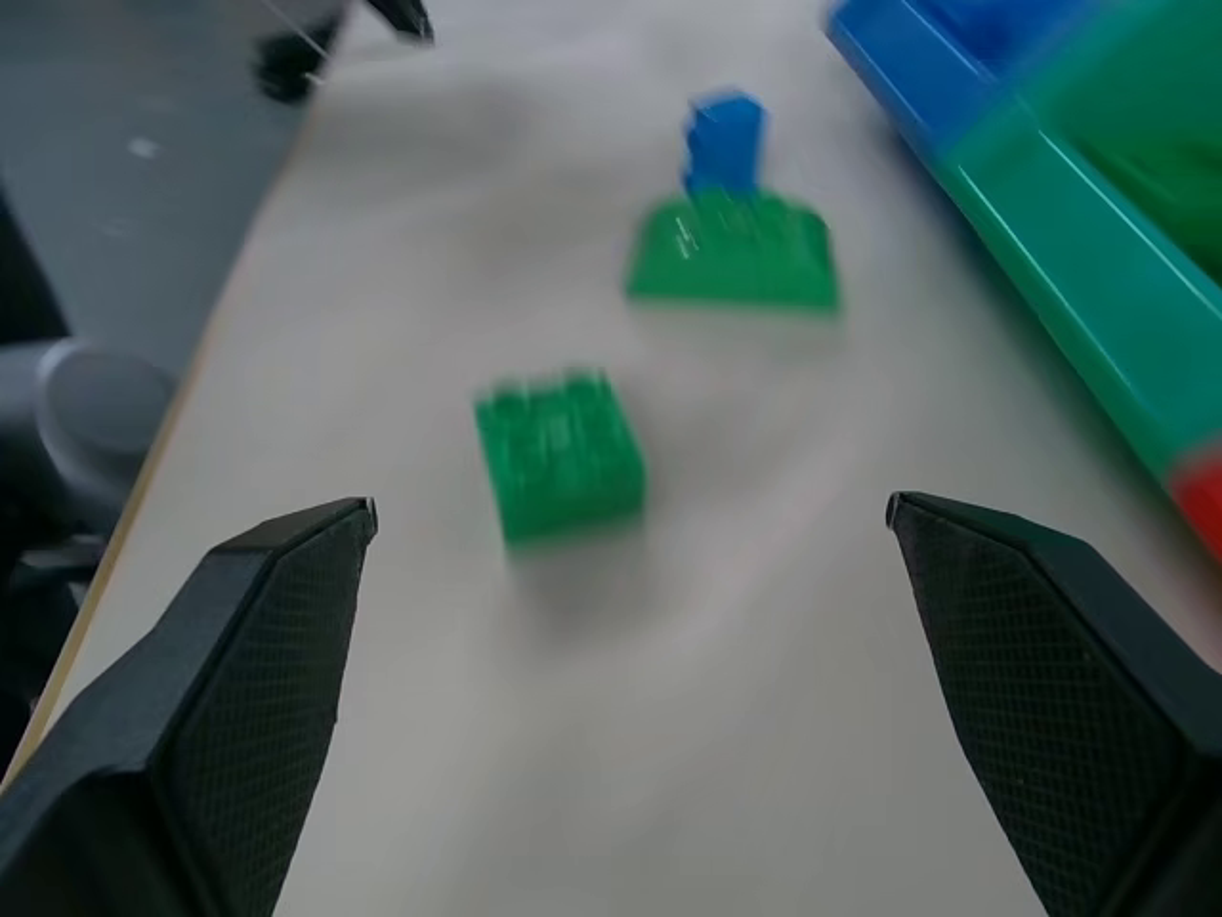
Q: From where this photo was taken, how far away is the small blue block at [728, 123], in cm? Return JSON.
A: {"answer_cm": 23.8}
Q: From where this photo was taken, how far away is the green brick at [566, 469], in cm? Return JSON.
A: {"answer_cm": 15.9}
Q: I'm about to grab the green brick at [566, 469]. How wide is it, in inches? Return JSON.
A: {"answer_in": 1.2}
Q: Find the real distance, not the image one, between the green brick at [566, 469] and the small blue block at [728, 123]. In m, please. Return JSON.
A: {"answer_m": 0.143}
